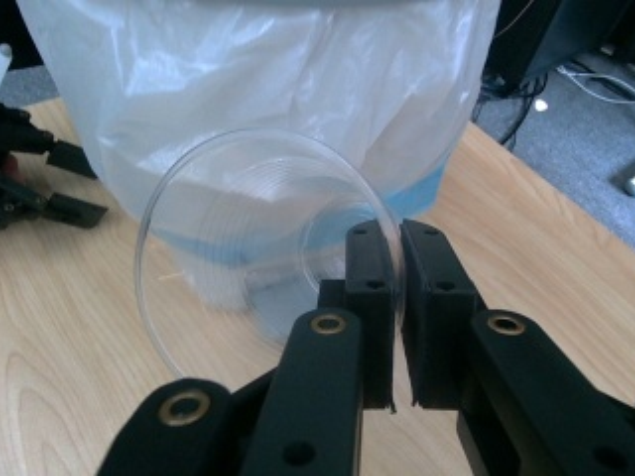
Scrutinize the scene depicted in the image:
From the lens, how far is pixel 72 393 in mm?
286

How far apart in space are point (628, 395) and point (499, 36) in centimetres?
142.3

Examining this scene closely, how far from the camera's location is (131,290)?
0.332 m

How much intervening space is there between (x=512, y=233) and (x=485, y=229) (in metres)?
0.027

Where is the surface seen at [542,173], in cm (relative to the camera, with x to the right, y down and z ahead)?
(72.3, -20.7, 132.9)

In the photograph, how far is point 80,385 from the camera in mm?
289

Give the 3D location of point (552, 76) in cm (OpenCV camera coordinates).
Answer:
(94.8, -65.2, 166.3)

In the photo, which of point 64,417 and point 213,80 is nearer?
point 213,80

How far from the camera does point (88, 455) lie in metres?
0.266

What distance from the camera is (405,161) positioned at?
0.672ft

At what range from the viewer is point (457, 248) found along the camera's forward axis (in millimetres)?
377

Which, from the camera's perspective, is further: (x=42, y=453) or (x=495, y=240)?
(x=495, y=240)

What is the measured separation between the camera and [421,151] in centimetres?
20.0

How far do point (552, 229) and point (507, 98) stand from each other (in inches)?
52.80

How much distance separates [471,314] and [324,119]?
0.103 m

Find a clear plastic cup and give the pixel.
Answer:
(256,246)

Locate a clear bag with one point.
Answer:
(256, 90)

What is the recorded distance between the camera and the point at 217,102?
14.6 cm

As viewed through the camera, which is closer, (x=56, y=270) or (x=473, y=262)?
(x=56, y=270)
